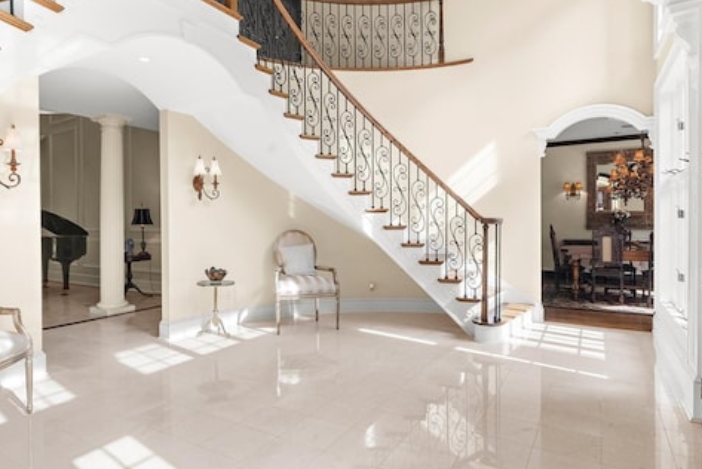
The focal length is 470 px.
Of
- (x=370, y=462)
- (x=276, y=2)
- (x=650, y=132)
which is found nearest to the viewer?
(x=370, y=462)

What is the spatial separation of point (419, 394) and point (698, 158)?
2354 mm

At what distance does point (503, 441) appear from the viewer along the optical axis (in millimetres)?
2795

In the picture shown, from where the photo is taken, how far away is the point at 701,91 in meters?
3.04

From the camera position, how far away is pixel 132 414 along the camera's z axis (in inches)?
118

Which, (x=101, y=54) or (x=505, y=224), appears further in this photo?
(x=505, y=224)

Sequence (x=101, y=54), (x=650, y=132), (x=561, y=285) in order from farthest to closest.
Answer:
1. (x=561, y=285)
2. (x=650, y=132)
3. (x=101, y=54)

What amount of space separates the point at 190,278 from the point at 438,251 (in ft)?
9.55

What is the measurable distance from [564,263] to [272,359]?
6.08 metres

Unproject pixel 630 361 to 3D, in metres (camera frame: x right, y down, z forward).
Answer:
(2.43, 1.11, 4.35)

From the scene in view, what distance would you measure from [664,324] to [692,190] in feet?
5.69

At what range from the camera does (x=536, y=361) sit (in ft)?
14.1

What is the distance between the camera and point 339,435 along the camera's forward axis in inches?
110

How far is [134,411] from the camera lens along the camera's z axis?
306cm

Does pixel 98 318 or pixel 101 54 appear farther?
pixel 98 318

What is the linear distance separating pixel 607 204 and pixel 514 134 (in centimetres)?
508

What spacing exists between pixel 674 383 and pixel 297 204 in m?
4.27

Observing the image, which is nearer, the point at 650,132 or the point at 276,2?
the point at 276,2

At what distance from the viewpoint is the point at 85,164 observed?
8.53 meters

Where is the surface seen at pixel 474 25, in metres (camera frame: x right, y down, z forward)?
(1.55, -2.65, 6.09)

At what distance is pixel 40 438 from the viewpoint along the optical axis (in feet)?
8.74

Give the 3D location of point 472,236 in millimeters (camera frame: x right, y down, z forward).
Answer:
(1496, 24, 6010)

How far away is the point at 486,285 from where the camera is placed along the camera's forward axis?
497cm
